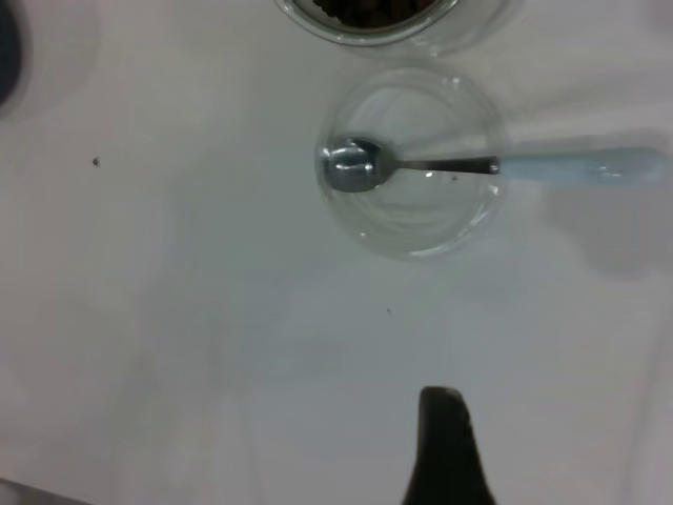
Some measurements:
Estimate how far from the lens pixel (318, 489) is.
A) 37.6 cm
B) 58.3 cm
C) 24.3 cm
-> A
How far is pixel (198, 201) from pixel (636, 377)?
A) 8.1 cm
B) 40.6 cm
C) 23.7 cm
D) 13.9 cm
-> C
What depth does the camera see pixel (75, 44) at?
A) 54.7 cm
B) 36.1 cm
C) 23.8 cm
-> B
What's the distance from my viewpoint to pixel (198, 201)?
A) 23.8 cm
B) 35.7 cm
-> B
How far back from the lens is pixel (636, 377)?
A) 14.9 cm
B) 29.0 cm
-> B
